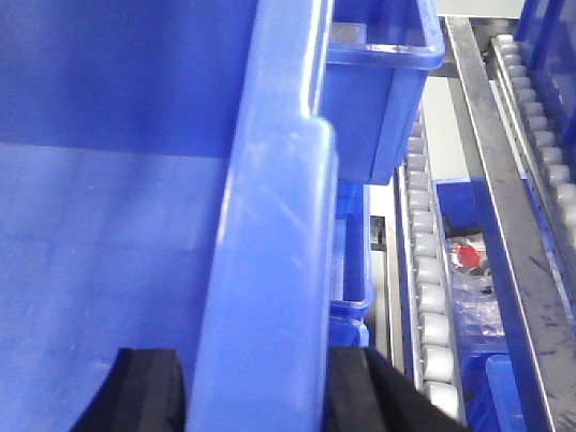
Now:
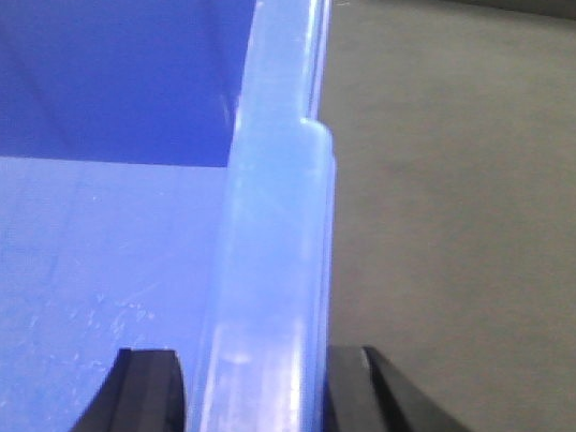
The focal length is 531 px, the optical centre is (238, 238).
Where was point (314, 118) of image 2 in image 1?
[317, 112]
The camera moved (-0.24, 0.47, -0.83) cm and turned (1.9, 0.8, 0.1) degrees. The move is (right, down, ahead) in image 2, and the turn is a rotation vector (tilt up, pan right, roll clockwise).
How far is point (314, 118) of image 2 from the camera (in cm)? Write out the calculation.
In image 1: (317, 112)
Lens distortion: small
Corrected for the turn = (317, 112) rotated by (-1.9, -0.8, -0.1) degrees = (309, 131)
Parallax in y = 131 − 118 = 13 px
Pixels from centre = 131 − 238 = -107 px
Depth = (focal length × move down − pixels from centre × move ahead) ÷ parallax = (531 × 0.47 − (-107) × (-0.83)) ÷ 13 = (249.57 − 88.81) ÷ 13 = 160.76 ÷ 13 = 12.4 cm
